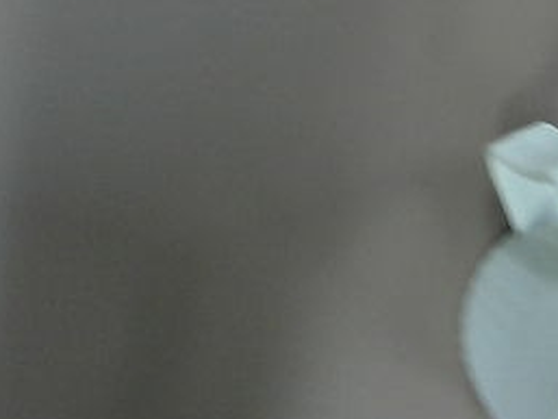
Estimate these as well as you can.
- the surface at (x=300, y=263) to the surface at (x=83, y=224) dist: 6.3 cm
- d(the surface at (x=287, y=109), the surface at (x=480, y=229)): 6.9 cm
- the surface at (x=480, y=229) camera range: 30.0 cm
